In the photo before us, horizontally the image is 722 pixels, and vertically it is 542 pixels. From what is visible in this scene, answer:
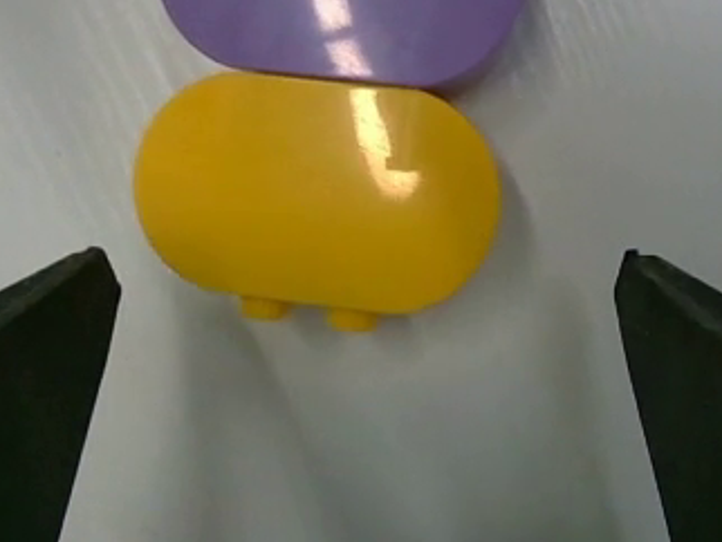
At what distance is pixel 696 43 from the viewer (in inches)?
6.49

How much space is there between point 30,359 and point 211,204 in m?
0.041

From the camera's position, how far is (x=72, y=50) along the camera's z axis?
0.597 feet

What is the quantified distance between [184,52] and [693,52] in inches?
4.03

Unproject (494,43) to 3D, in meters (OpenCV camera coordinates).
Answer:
(0.022, -0.037, 0.141)

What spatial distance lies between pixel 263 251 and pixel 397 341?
1.70 inches

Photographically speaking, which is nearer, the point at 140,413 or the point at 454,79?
the point at 454,79

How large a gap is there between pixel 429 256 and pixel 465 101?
0.041m

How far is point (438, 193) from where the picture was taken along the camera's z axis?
0.473 feet

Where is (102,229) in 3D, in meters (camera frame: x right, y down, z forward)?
(-0.054, -0.009, 0.187)

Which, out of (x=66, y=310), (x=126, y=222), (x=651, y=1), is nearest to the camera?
(x=66, y=310)

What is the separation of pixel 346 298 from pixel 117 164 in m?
0.065

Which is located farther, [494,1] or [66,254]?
[66,254]

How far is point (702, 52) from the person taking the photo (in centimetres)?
16.5

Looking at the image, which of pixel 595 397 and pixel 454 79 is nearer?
pixel 454 79

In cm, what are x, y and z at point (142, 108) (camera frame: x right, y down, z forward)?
(-4.5, -3.4, 18.2)

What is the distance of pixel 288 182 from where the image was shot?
147 mm

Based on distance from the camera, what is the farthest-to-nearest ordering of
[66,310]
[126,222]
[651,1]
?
1. [126,222]
2. [651,1]
3. [66,310]

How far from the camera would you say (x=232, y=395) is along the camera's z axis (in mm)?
189

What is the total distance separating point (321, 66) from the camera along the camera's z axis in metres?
0.142

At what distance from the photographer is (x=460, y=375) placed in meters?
0.181

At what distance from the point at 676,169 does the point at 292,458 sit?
9.8cm

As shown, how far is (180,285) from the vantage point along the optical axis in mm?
186
